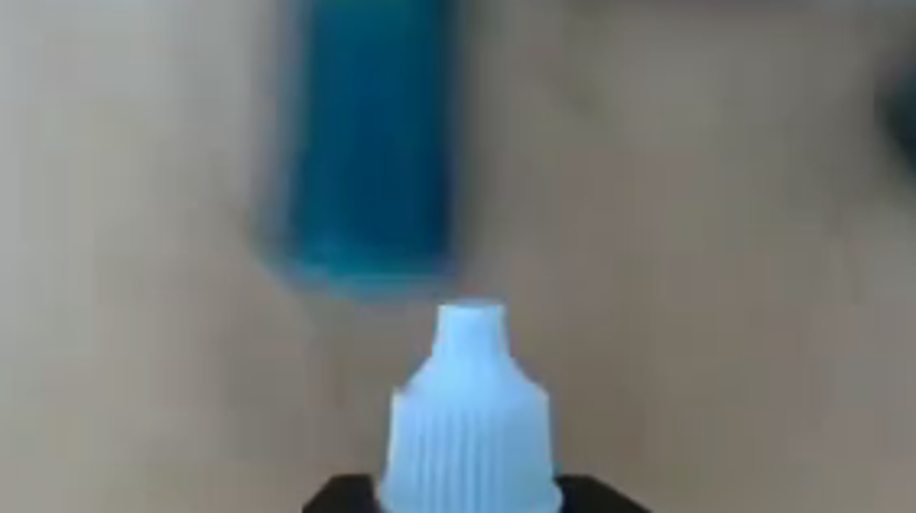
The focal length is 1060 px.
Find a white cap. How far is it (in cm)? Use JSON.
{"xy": [472, 498], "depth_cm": 8.7}
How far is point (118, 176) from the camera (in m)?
0.114
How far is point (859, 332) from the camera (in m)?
0.108
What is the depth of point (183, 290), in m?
0.115
